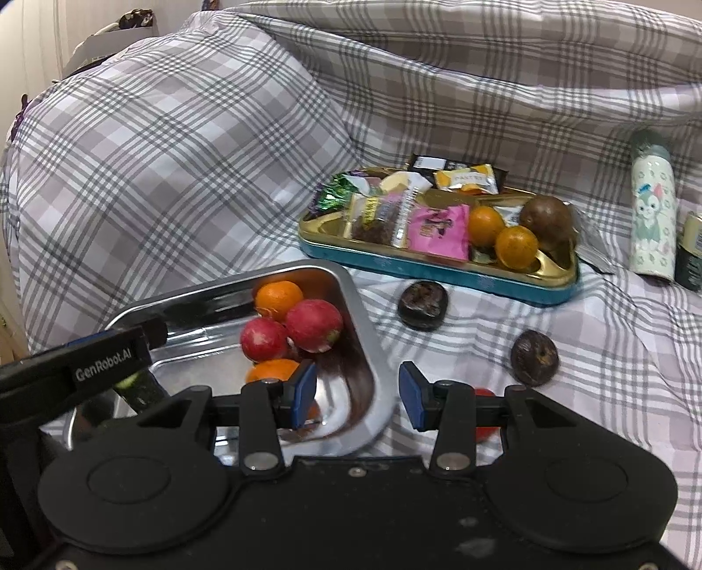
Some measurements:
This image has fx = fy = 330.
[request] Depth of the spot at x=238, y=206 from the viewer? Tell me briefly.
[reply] 14.1 in.
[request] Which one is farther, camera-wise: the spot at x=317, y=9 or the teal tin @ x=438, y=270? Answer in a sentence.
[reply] The spot at x=317, y=9 sits farther back.
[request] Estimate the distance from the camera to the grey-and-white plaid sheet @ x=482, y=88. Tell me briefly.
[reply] About 12.7 in from the camera.
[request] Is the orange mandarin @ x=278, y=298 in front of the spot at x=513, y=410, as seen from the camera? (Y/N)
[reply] N.
